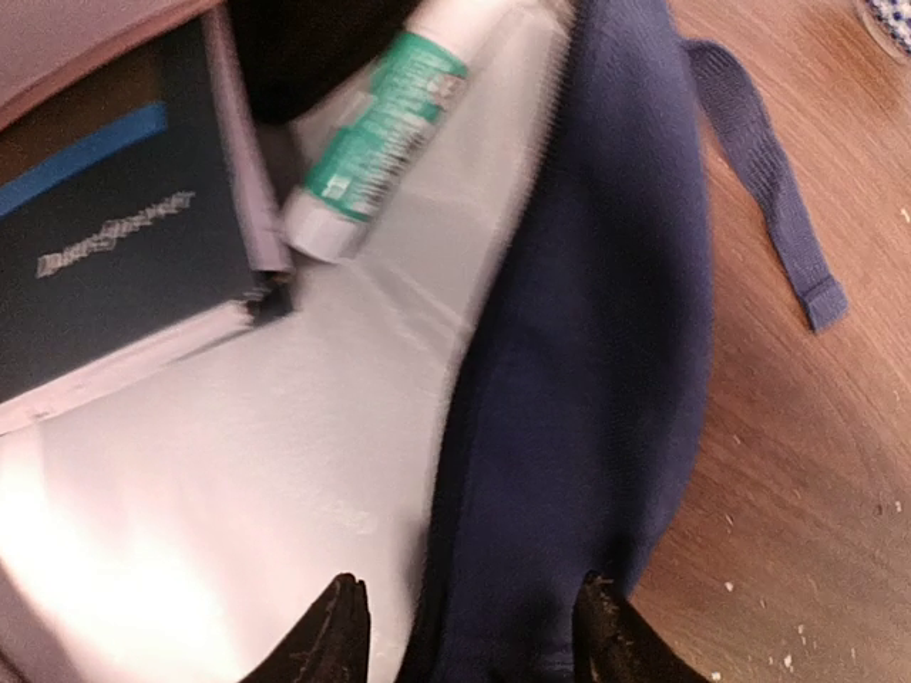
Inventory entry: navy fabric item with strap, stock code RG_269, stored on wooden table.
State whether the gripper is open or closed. Open.
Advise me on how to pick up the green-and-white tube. Grip gently around its middle.
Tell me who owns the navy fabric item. Can't tell from the photo.
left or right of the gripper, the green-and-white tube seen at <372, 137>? left
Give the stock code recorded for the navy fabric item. The stock code is RG_269.
